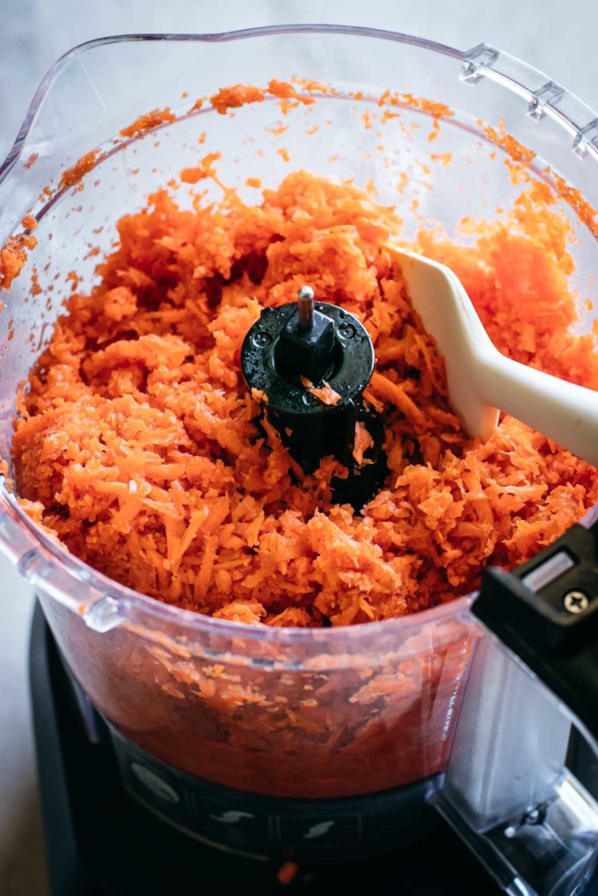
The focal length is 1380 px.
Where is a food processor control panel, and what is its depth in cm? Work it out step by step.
Pixel: (274, 814)
Edges: (124, 785), (425, 834)
Span in pixels = √((425 - 124)² + (834 - 785)²) = 305 px
Physical span ≈ 11.5 cm
Depth = focal length · physical span / span in pixels = 1380 · 11.5 / 305 = 52.0 cm
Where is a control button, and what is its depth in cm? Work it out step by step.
Pixel: (319, 830)
Edges: (278, 830), (360, 831)
Span in pixels = √((360 - 278)² + (831 - 830)²) = 82 px
Physical span ≈ 3.1 cm
Depth = focal length · physical span / span in pixels = 1380 · 3.1 / 82 = 52.2 cm
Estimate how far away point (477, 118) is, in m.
0.558
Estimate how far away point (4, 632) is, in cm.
64.9
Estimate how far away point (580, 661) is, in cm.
38.4
